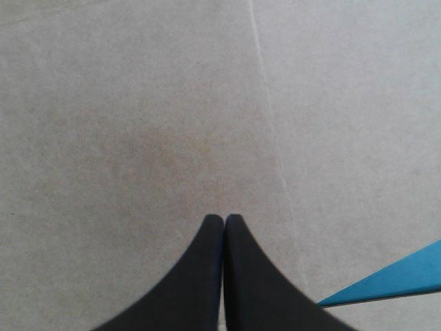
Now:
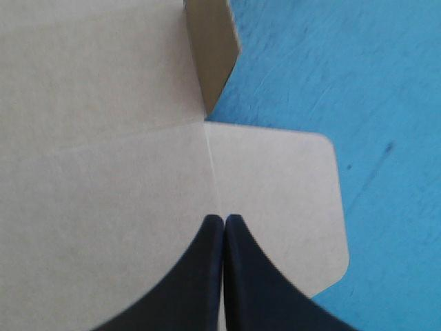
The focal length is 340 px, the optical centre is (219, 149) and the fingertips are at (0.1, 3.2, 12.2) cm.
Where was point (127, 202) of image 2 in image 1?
[120, 115]
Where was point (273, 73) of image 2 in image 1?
out of view
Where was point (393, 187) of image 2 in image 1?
out of view
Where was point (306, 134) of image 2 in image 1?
out of view
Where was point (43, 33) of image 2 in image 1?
out of view
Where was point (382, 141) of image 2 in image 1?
out of view
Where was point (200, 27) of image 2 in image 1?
out of view
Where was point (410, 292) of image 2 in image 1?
out of view
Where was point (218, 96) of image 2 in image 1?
out of view
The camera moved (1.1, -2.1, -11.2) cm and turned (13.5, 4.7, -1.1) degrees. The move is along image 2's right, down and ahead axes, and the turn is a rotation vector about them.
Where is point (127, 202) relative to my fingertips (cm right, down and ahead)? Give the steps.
Match in image 1: (120, 115)
Lens distortion: small
Corrected for the turn = (120, 115) rotated by (-13.5, -4.7, 1.1) degrees = (88, 193)
Shift in x = 88 - 127 = -39 px
Pixels from centre = 88 - 219 = -131 px
Depth = (focal length · move right - pixels from centre · move ahead) / shift = (340 · 1.1 - (-131) · (-11.2)) / (-39) = (374 - 1467.2) / (-39) = -1093.2 / (-39) = 28.0 cm
Right of the camera = (x - centre x) · depth / focal length = (127 - 219) · 28.0 / 340 = -7.6 cm
Down from the camera = (y - centre y) · depth / focal length = (202 - 149) · 28.0 / 340 = 4.4 cm
From the fingertips = (right, down, depth) - fingertips = (-7.6, 4.4, 28.0) - (0.1, 3.2, 12.2) = (-7.7, 1.2, 15.8) cm
Between the fingers? no
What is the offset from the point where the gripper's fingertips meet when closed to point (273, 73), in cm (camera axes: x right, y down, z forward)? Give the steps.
Match in image 1: out of view, so can't triangulate
Estimated depth ≈ 28.0 cm
Right of the camera = (x - centre x) · depth / focal length = (273 - 219) · 28.0 / 340 = 4.4 cm
Down from the camera = (y - centre y) · depth / focal length = (73 - 149) · 28.0 / 340 = -6.3 cm
From the fingertips = (right, down, depth) - fingertips = (4.4, -6.3, 28.0) - (0.1, 3.2, 12.2) = (4.3, -9.5, 15.8) cm
Between the fingers? no
